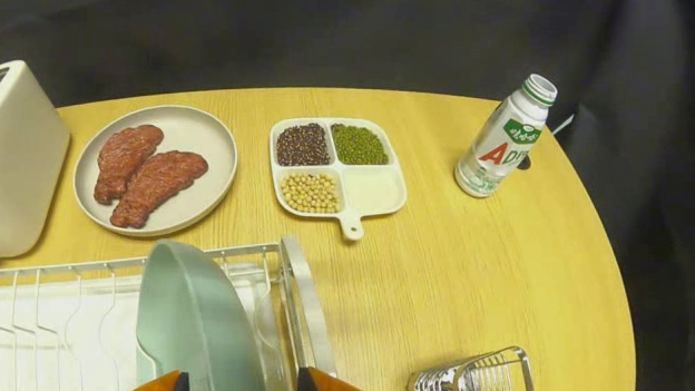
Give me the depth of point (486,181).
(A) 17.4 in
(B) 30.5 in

A

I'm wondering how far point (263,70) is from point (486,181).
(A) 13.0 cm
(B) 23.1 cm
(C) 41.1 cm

C

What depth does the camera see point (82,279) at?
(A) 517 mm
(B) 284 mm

B

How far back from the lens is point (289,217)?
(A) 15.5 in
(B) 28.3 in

A

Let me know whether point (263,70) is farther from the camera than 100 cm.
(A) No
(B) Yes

A

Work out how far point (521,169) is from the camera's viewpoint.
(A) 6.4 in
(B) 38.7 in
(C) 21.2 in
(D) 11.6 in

C

